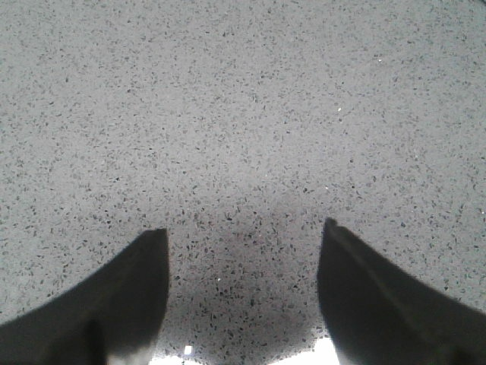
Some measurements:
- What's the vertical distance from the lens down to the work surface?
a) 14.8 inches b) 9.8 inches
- b
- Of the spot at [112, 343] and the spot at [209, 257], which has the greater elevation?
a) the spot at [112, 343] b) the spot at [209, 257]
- a
